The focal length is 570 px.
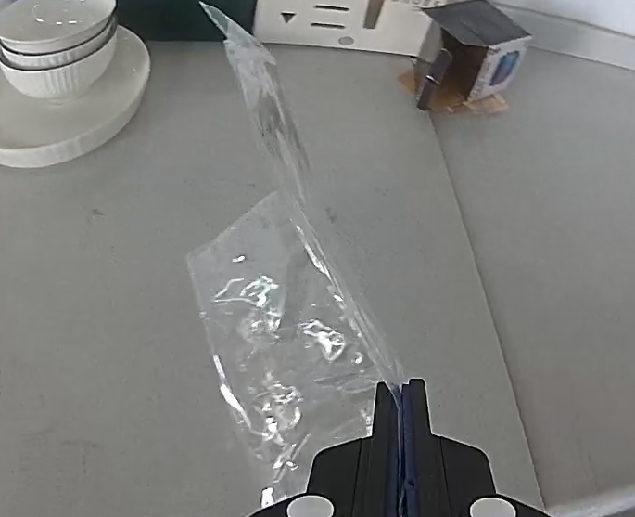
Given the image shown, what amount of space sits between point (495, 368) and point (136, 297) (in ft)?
0.910

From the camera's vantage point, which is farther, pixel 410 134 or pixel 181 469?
pixel 410 134

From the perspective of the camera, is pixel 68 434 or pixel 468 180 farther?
pixel 468 180

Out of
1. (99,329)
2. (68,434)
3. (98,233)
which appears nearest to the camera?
(68,434)

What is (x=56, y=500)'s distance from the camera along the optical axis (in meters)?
0.318

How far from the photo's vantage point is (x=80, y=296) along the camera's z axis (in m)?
0.404

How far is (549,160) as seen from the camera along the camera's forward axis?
57.6 cm

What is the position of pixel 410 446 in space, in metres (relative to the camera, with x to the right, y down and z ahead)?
(0.016, 0.034, 0.098)

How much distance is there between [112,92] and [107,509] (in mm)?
358

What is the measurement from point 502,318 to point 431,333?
0.066m

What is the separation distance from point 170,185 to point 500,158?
12.94 inches

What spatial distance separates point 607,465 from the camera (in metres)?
0.380

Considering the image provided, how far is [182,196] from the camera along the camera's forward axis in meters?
0.471

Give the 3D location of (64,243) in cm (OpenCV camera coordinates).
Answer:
(-20.5, -1.2, 42.8)

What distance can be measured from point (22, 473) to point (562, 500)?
377mm

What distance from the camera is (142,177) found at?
47.7 centimetres

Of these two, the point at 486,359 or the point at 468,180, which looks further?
the point at 468,180

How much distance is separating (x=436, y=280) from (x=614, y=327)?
17.3 cm

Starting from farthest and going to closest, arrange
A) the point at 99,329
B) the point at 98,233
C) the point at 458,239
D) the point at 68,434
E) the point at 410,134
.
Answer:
the point at 410,134, the point at 458,239, the point at 98,233, the point at 99,329, the point at 68,434

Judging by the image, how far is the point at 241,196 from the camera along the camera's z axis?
481 mm

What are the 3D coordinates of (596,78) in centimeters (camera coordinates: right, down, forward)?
(38.5, -25.7, 70.4)

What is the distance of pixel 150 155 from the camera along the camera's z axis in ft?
1.618

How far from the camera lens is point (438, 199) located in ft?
1.679
